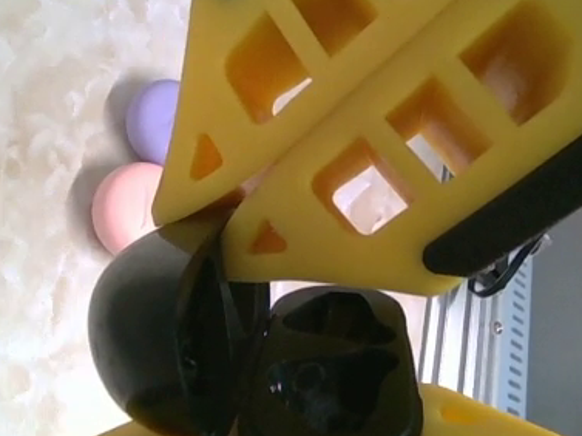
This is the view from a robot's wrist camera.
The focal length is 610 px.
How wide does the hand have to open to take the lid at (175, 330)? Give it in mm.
I'd put it at 23 mm.
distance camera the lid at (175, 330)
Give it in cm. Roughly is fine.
6 cm.
